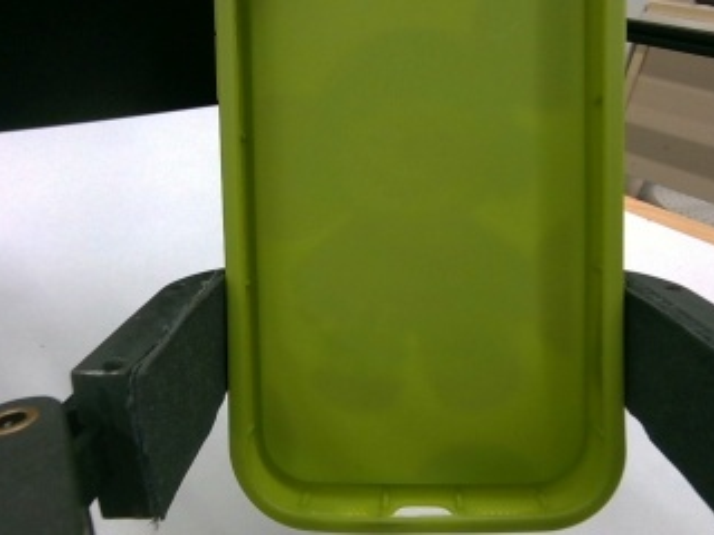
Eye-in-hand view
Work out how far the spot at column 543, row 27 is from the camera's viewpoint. 91 mm
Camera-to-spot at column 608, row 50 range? 85 mm
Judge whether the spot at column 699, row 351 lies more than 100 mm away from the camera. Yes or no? No
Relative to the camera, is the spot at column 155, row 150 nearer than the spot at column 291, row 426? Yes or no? No
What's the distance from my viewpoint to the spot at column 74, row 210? 307 mm
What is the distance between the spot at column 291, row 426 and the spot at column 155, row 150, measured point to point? 362 mm
